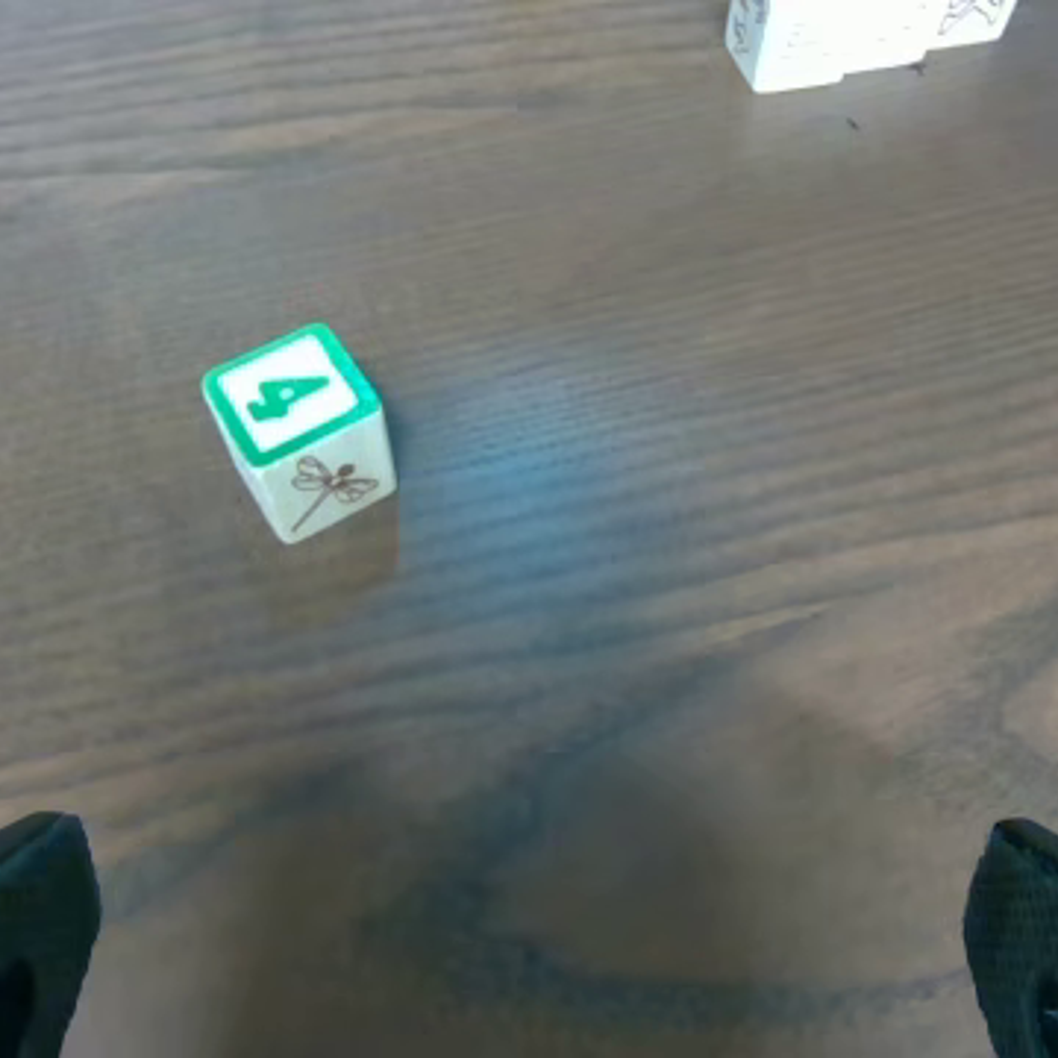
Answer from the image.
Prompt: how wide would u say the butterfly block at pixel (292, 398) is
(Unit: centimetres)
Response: Approximately 3.1 cm.

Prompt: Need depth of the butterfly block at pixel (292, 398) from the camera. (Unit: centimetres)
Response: Approximately 19.8 cm.

